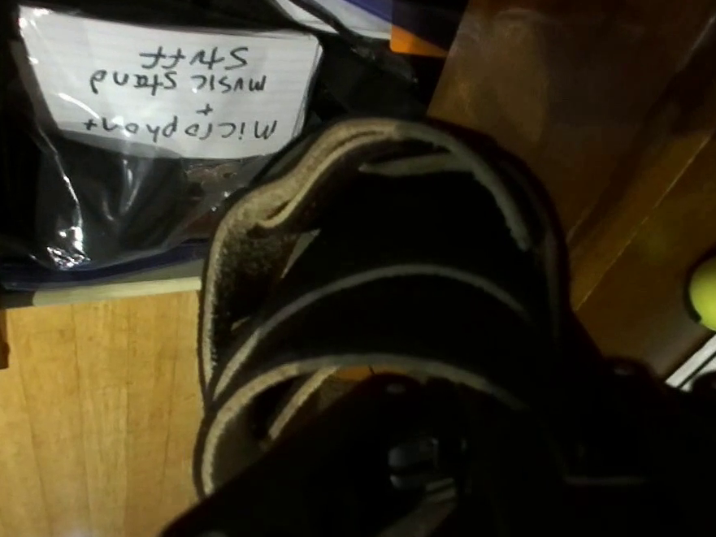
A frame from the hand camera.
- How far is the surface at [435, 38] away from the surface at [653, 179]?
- Best guess: 14.6 cm.
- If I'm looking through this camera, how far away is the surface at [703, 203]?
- Estimated at 23.0 cm.
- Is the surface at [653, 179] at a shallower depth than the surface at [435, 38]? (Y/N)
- Y
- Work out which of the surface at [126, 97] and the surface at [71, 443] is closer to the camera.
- Pretty sure it's the surface at [126, 97].
